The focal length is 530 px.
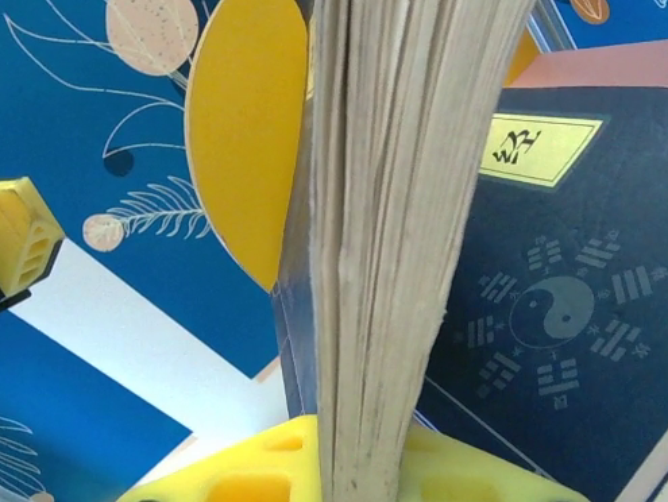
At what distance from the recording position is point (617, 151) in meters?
0.164

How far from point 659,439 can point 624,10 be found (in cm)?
62.9

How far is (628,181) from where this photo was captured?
15.4 centimetres

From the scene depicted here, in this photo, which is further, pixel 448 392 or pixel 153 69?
pixel 153 69

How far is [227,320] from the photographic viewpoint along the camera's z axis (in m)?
0.765

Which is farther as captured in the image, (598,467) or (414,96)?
(598,467)

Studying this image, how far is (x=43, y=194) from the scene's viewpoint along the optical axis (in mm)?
645

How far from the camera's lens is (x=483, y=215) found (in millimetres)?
190

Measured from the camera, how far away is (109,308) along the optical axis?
71.7 centimetres

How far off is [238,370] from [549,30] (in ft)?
2.136

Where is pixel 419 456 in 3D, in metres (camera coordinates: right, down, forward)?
(0.012, 0.029, 0.074)

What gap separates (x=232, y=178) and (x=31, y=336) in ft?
1.960

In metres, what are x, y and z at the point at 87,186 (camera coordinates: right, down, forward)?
(-0.302, -0.078, 0.654)

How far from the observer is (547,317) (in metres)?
0.143

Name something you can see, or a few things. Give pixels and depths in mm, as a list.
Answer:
- page block (392, 200): 50 mm

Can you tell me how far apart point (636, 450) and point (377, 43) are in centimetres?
10.3

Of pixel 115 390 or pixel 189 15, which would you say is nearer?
pixel 189 15

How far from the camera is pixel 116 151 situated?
25.49 inches
